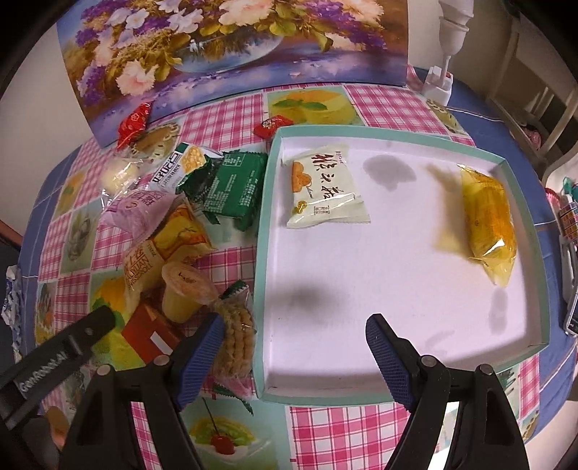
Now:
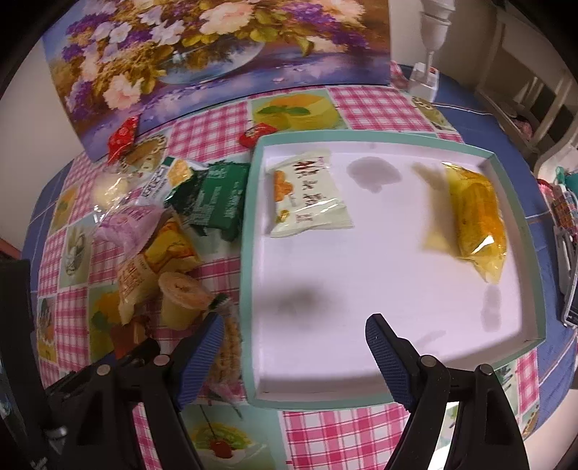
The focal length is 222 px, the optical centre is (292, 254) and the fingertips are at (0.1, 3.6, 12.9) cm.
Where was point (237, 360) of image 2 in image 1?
[250, 352]
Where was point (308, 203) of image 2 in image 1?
[326, 195]
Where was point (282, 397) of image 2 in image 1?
[291, 392]
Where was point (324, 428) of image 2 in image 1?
[331, 426]
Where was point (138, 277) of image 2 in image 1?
[147, 263]
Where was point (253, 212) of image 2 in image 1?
[270, 201]
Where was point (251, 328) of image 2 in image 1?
[263, 320]
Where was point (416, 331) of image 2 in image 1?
[425, 330]
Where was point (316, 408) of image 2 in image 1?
[325, 404]
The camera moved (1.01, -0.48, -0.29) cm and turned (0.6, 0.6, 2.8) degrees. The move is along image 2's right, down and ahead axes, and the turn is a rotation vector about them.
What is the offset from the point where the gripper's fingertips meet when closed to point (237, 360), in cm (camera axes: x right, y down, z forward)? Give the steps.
Same point in image 1: (250, 352)
Lens distortion: too large to triangulate
Depth by eye ~ 12.6 cm
Right of the camera ~ -3.5 cm
Down from the camera ~ 6.7 cm
Offset = (right, down, depth) - fingertips = (-3.5, 6.7, 12.6) - (0.1, 3.6, 12.9) = (-3.6, 3.1, -0.3) cm
Between the fingers? no
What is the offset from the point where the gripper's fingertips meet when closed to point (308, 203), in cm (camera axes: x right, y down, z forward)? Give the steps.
Same point in image 1: (326, 195)
Lens distortion: too large to triangulate
Depth by eye ~ 17.7 cm
Right of the camera ~ 1.2 cm
Down from the camera ~ -4.2 cm
Offset = (right, down, depth) - fingertips = (1.2, -4.2, 17.7) - (0.1, 3.6, 12.9) = (1.1, -7.8, 4.8) cm
Between the fingers? no
